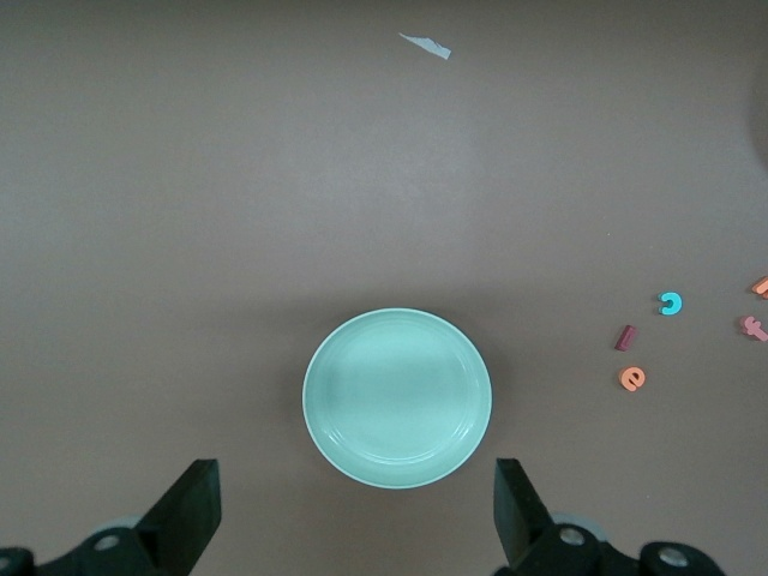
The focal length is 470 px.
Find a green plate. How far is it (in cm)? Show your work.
Position in the image: (399, 383)
Edges: (304, 398), (491, 398)
Span in the image = 491 - 304 = 187 px
Actual span: about 19.5 cm
Depth = focal length * actual span / span in the image = 470 * 19.5 / 187 = 49.0 cm
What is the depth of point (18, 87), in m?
0.466
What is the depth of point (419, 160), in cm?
47.6
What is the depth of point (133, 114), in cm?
46.9
